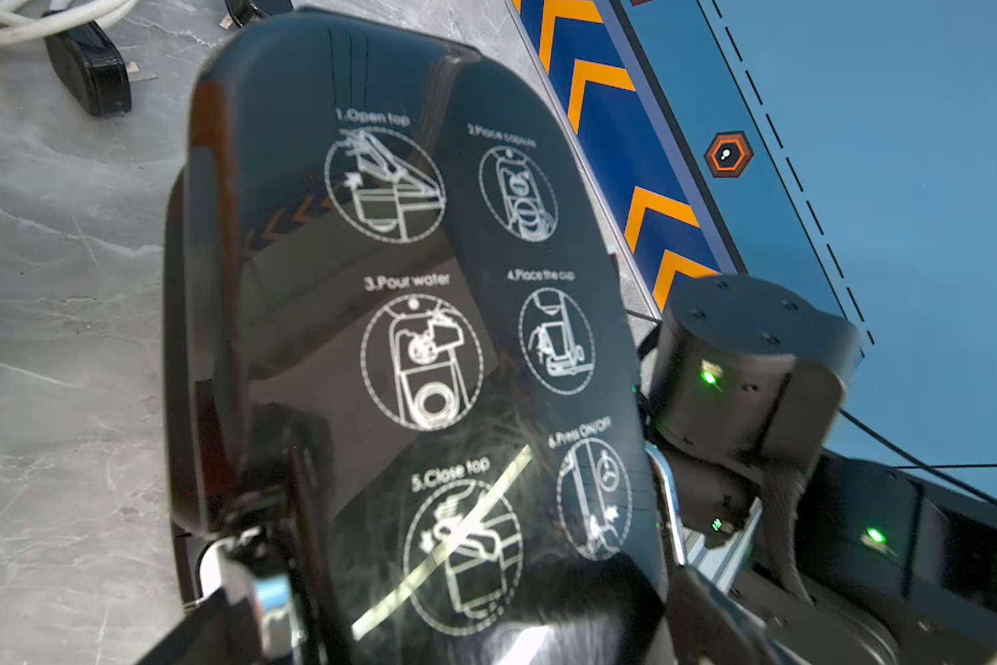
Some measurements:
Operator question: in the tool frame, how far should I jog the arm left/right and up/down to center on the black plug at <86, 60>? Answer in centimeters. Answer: 20.5 cm to the left and 10.3 cm up
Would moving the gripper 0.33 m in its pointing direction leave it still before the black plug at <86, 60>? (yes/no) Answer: No
